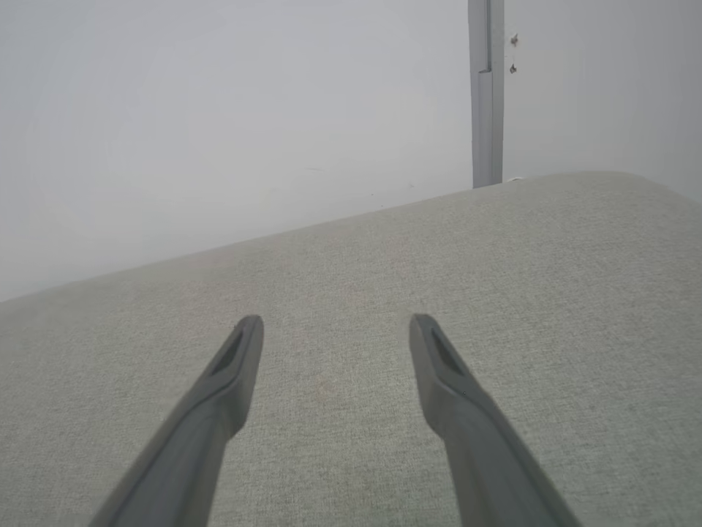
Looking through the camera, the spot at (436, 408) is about 0.083 metres away.
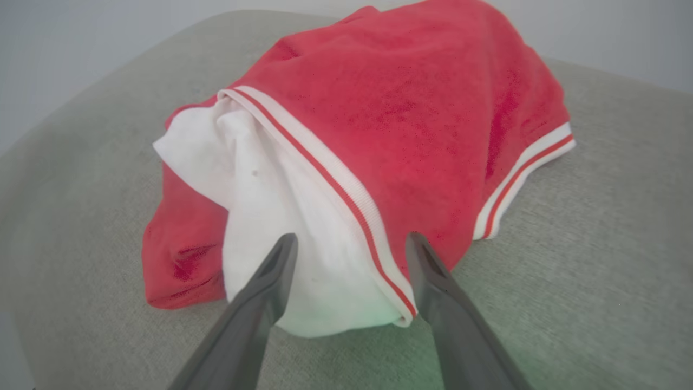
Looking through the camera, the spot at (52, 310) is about 0.192 metres away.
